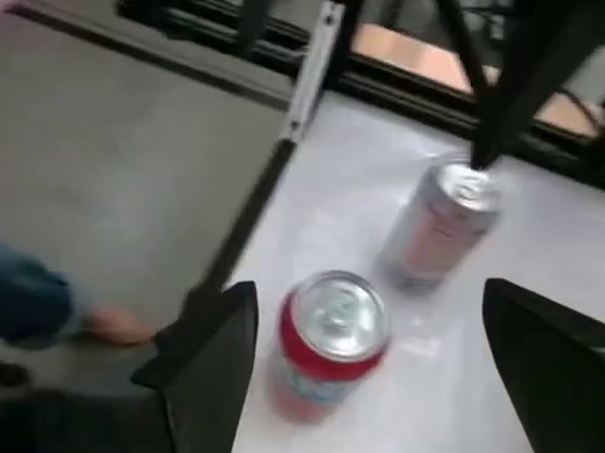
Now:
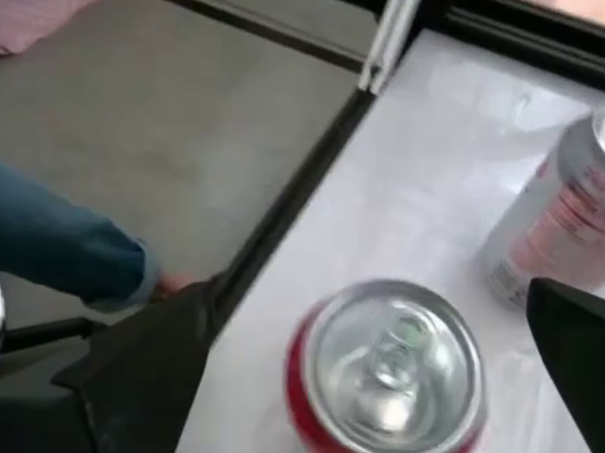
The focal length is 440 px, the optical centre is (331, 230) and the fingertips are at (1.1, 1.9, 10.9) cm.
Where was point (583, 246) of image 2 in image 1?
[439, 244]
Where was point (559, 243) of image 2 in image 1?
[427, 243]
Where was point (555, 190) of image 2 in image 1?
[422, 212]
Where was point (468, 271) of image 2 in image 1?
[375, 264]
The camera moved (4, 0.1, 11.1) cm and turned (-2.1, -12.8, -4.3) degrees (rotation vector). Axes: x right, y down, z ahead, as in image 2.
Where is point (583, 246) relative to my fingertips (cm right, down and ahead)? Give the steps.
Same point in image 1: (439, 244)
Lens distortion: small
With the camera's turn undone = (439, 244) rotated by (2.1, 12.8, 4.3) degrees = (550, 241)
Shift in x = 550 - 583 = -33 px
Pixels from centre = 550 - 331 = 219 px
Depth = (focal length · move right - pixels from centre · move ahead) / shift = (440 · 4 - 219 · 11.1) / (-33) = (1760 - 2430.9) / (-33) = -670.9 / (-33) = 20.3 cm
Right of the camera ≈ 11.8 cm
Down from the camera ≈ 0.8 cm
Offset = (right, down, depth) - fingertips = (11.8, 0.8, 20.3) - (1.1, 1.9, 10.9) = (10.7, -1.1, 9.4) cm
If I closed now, would that point be between the fingertips? no
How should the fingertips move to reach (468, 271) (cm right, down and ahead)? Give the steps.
Same point in image 1: (375, 264)
Lens distortion: small, but there's too little parallax to triangulate reliably
Depth by eye ≈ 29.0 cm
Right of the camera = (x - centre x) · depth / focal length = (468 - 331) · 29.0 / 440 = 9.0 cm
Down from the camera = (y - centre y) · depth / focal length = (271 - 230) · 29.0 / 440 = 2.7 cm
Offset = (right, down, depth) - fingertips = (9.0, 2.7, 29.0) - (1.1, 1.9, 10.9) = (7.9, 0.8, 18.1) cm
If I closed now, would that point be between the fingertips? no
